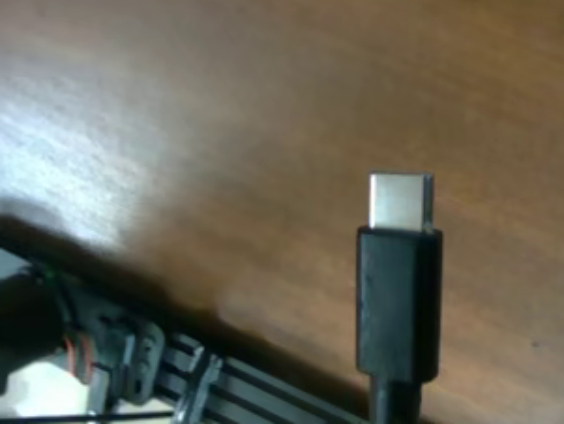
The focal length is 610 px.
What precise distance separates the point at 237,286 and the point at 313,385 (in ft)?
0.29

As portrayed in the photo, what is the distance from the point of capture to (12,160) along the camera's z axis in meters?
0.50

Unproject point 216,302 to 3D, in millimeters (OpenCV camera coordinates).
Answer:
(-45, 65, 450)

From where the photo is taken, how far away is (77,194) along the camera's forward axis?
0.48 metres

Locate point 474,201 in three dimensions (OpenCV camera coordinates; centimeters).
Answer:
(11.8, -0.7, 36.0)

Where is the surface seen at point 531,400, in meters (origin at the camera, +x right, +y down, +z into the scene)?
(0.159, 0.122, 0.366)

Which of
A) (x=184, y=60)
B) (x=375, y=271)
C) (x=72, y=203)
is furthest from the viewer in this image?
(x=72, y=203)

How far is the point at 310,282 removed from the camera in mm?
416

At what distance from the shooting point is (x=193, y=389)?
432 mm

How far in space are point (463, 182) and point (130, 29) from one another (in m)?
0.25

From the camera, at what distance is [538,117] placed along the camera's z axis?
1.104 ft

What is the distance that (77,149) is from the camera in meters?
0.47

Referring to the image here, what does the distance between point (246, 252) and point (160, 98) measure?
0.12 metres

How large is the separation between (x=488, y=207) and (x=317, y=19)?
0.16 meters

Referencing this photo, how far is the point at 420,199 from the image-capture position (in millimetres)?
89

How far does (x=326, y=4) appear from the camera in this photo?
379 millimetres

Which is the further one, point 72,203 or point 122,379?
point 72,203

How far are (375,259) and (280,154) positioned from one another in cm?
32.2

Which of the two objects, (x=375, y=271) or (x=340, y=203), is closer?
(x=375, y=271)

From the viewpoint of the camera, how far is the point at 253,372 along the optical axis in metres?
0.42

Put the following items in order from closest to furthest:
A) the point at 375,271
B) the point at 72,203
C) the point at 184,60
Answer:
1. the point at 375,271
2. the point at 184,60
3. the point at 72,203

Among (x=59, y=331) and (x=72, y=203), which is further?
(x=72, y=203)

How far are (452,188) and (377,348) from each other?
0.29m
